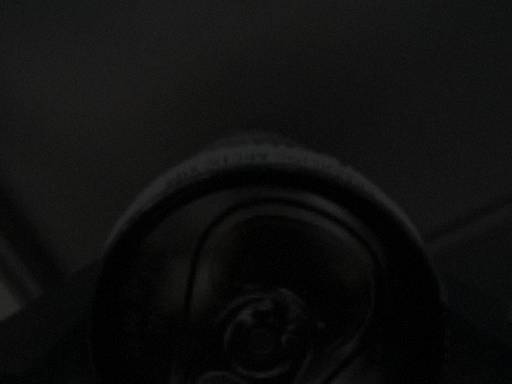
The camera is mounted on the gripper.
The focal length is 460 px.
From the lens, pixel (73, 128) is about 25 cm away.
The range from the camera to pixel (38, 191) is 26 cm.
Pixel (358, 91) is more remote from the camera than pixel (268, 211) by 16 cm.
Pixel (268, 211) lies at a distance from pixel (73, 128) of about 21 cm.
